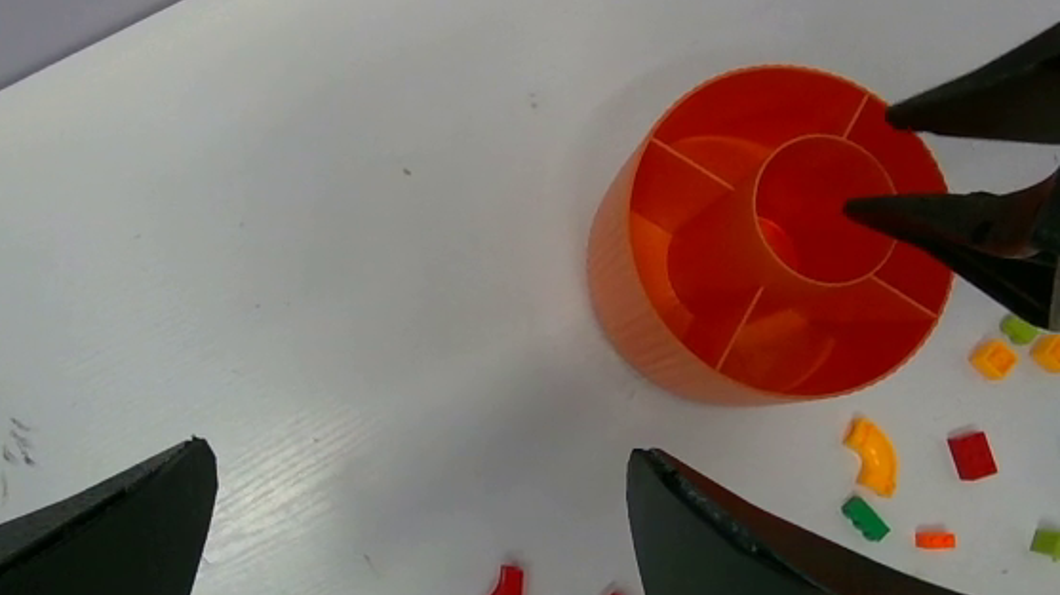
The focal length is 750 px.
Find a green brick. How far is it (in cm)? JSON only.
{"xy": [859, 512], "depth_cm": 39.6}
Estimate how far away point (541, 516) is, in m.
0.389
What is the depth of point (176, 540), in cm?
13.0
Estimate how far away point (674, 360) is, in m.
0.323
